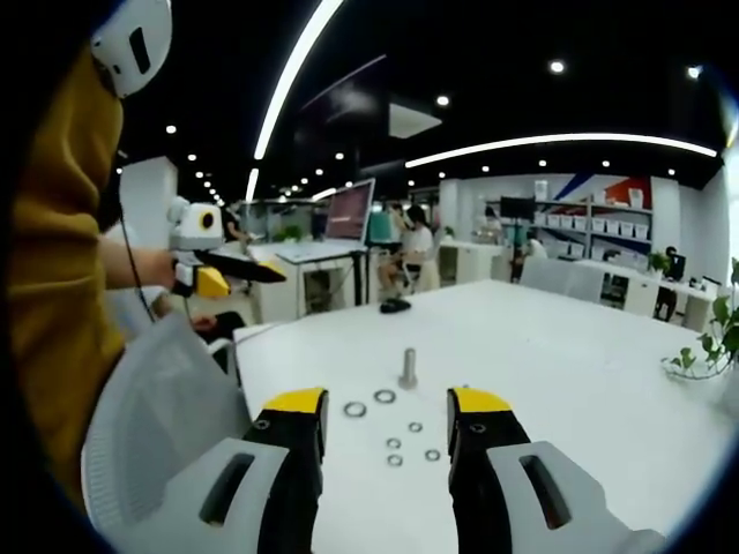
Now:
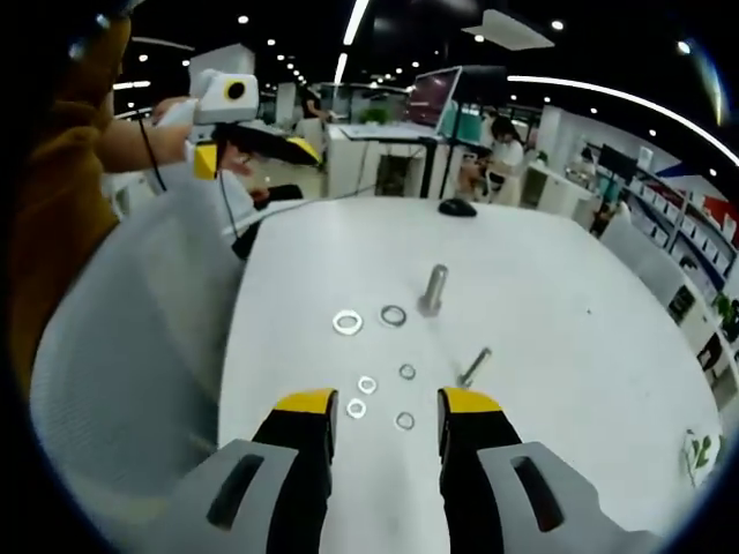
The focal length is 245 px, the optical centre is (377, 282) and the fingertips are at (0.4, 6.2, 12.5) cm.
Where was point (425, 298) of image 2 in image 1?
[404, 376]
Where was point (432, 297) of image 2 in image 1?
[409, 374]
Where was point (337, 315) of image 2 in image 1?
[341, 407]
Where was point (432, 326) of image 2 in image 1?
[416, 394]
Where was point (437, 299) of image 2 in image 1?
[412, 375]
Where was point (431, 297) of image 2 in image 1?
[408, 374]
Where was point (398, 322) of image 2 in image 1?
[390, 399]
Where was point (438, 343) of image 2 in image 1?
[426, 405]
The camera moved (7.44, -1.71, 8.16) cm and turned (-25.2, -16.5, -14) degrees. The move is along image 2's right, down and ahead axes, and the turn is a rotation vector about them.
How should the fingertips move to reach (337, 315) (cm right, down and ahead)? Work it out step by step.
In image 1: (341, 407)
Lens distortion: too large to triangulate
Depth ≈ 29.0 cm
Right of the camera = (x − centre x) × depth ÷ focal length = (337 − 377) × 29.0 ÷ 245 = -4.7 cm
Down from the camera = (y − centre y) × depth ÷ focal length = (315 − 282) × 29.0 ÷ 245 = 3.9 cm
From the fingertips = (right, down, depth) − fingertips = (-4.7, 3.9, 29.0) − (0.4, 6.2, 12.5) = (-5.1, -2.3, 16.5) cm
Between the fingers? no
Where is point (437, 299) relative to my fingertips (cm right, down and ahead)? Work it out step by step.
In image 1: (412, 375)
Lens distortion: small
Without the rotation = (412, 375) rotated by (25.2, 16.5, 14) degrees = (473, 280)
Disparity in x = 473 − 437 = 36 px
Pixels from centre = 473 − 377 = 96 px
Depth = (focal length × move right − pixels from centre × move ahead) ÷ disparity = (245 × 7.44 − 96 × 8.16) ÷ 36 = (1822.8 − 783.36) ÷ 36 = 1039.44 ÷ 36 = 28.9 cm
Right of the camera ≈ 7.2 cm
Down from the camera ≈ 2.1 cm
From the fingertips = (right, down, depth) − fingertips = (7.2, 2.1, 28.9) − (0.4, 6.2, 12.5) = (6.8, -4.1, 16.4) cm
Between the fingers? no
